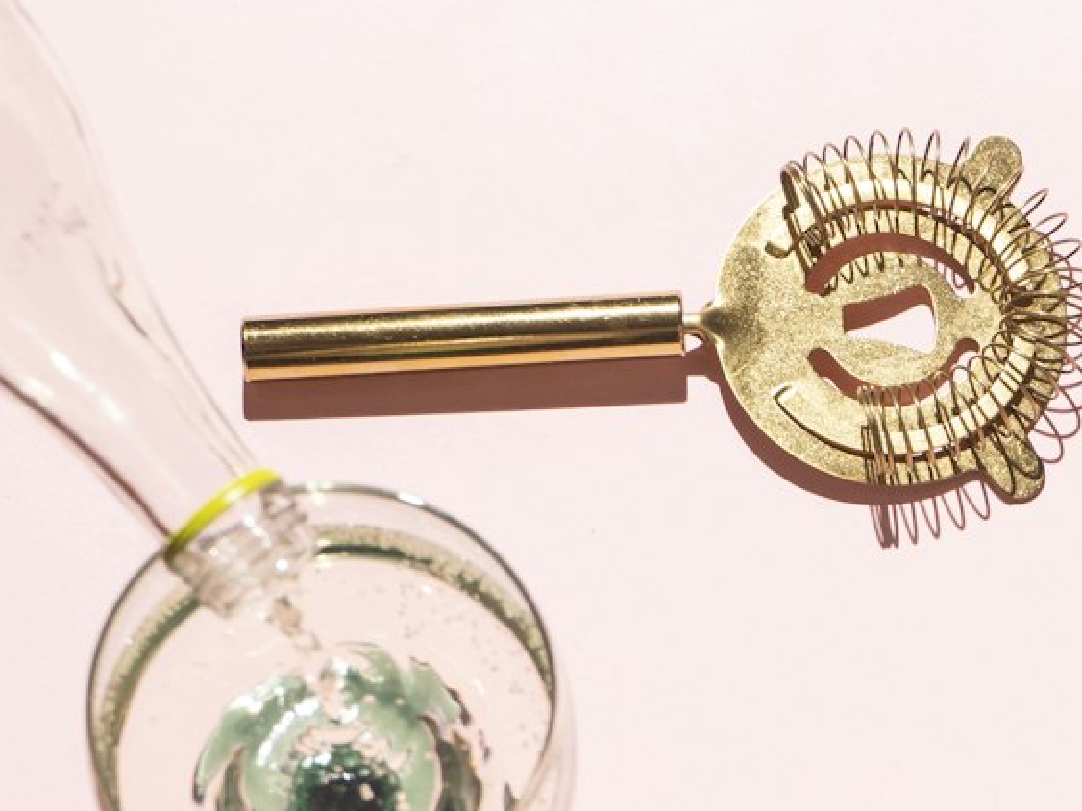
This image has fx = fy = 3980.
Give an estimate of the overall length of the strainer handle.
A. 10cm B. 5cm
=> A
